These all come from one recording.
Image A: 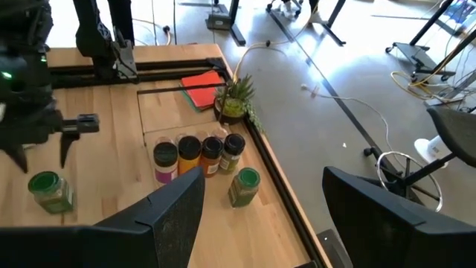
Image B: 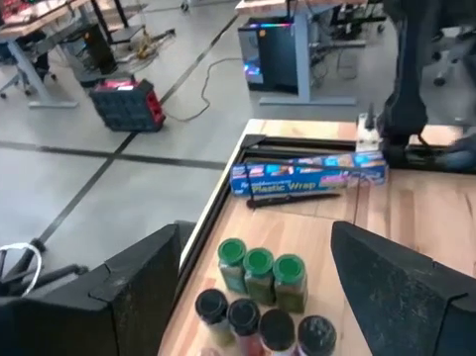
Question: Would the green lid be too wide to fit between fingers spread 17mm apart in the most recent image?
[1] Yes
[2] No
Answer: [1] Yes

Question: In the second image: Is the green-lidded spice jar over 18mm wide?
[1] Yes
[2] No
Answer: [1] Yes

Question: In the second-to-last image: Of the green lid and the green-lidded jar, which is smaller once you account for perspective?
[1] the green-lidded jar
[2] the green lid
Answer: [2] the green lid

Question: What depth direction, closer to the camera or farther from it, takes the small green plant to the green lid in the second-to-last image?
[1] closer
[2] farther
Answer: [1] closer

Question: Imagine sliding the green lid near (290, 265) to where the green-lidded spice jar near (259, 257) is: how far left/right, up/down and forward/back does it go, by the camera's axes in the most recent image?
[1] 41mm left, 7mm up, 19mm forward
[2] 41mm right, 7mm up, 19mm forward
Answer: [1] 41mm left, 7mm up, 19mm forward

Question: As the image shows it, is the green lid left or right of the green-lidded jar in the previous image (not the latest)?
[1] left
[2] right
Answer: [2] right

